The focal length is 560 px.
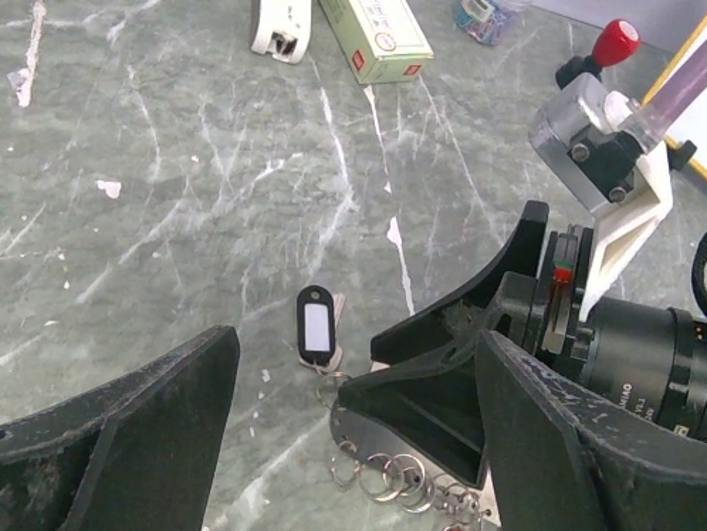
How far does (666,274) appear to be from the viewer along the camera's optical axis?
49.1 centimetres

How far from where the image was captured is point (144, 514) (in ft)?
0.30

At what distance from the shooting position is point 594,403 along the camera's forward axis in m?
0.09

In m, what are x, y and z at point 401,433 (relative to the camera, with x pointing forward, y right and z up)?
(0.257, 0.022, -0.079)

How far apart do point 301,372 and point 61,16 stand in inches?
10.37

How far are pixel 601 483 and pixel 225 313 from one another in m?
0.27

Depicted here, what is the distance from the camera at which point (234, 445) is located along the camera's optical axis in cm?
28.3

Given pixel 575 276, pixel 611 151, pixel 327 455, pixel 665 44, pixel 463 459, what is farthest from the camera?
pixel 665 44

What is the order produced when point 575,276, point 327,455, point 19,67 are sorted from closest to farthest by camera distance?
point 575,276
point 327,455
point 19,67

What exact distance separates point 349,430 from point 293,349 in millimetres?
55

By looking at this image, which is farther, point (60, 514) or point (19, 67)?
point (19, 67)

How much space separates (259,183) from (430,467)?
0.20 m

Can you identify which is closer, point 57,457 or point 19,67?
point 57,457

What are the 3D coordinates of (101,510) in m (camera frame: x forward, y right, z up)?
(0.078, -0.035, -0.034)

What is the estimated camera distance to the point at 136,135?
0.34 metres

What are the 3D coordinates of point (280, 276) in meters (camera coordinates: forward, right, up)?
(0.334, -0.043, -0.006)

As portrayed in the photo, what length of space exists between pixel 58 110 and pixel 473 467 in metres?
0.29

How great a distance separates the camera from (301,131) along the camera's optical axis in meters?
0.39

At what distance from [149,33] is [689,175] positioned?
1.762 feet

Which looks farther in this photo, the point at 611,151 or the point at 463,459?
the point at 463,459

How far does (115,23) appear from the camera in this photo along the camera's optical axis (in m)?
0.36

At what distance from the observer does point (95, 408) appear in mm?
90

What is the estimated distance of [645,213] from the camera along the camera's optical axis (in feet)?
0.58
